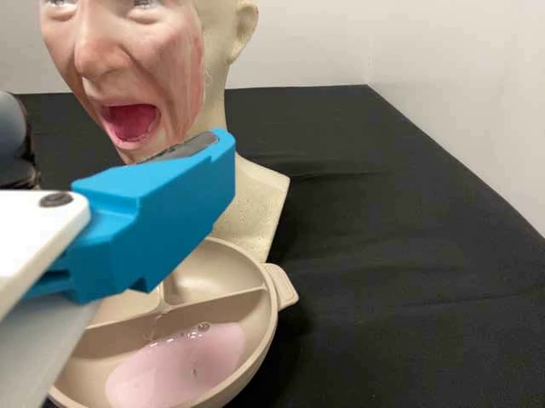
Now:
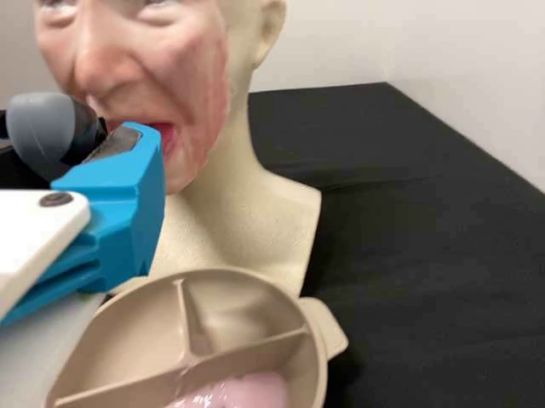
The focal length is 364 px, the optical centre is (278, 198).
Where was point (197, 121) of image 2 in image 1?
[177, 105]
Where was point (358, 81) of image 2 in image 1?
[340, 82]
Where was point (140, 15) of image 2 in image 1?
[130, 14]
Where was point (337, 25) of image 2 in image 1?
[321, 28]
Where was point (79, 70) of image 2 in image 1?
[77, 56]
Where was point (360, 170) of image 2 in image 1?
[332, 163]
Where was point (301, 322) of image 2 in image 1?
[261, 281]
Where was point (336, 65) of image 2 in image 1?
[320, 65]
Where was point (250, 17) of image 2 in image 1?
[226, 19]
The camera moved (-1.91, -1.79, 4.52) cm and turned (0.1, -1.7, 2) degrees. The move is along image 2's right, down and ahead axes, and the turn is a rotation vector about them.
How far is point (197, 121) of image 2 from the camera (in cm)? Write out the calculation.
Match in image 1: (177, 105)
Lens distortion: small
With the camera's turn undone = (177, 105) rotated by (-0.1, 1.7, -2) degrees = (185, 110)
Disparity in x = 185 − 197 = -12 px
Pixels from centre = 185 − 278 = -93 px
Depth = (focal length × move right − pixels from centre × move ahead) / disparity = (364 × (-1.91) − (-93) × 4.52) / (-12) = (-695.24 − (-420.36)) / (-12) = -274.88 / (-12) = 22.9 cm
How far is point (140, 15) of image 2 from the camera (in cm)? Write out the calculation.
Match in image 1: (130, 14)
Lens distortion: small
With the camera's turn undone = (130, 14) rotated by (-0.1, 1.7, -2) degrees = (136, 22)
Disparity in y = 22 − 15 = 7 px, too small to triangulate
Depth by eye ≈ 19.4 cm
